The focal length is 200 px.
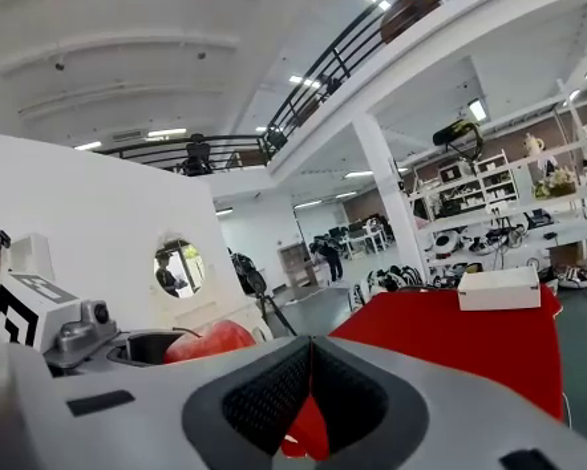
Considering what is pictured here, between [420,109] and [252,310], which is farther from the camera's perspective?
[420,109]

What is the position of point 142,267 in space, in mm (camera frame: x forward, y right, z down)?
(1610, -1366, 279)

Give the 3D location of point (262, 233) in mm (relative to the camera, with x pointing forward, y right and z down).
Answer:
(5264, -819, -55)

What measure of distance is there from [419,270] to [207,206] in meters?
2.565

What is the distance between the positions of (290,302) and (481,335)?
12.809 feet

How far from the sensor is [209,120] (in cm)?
611.5

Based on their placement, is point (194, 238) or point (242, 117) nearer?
point (194, 238)

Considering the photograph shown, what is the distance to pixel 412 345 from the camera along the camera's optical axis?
46.3cm

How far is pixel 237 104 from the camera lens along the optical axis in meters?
5.083

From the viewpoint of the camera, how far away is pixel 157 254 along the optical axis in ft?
5.648

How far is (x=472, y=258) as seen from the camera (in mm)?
1629

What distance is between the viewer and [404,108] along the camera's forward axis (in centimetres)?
270.1

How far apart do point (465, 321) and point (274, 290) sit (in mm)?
4859

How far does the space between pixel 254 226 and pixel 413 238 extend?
394.7 cm

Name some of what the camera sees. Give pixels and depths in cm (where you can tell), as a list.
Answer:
- white box [501, 287]: 37.8 cm
- apple [210, 343]

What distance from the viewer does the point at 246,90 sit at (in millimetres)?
4583

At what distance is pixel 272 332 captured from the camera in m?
2.773

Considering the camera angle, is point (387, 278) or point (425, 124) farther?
point (425, 124)
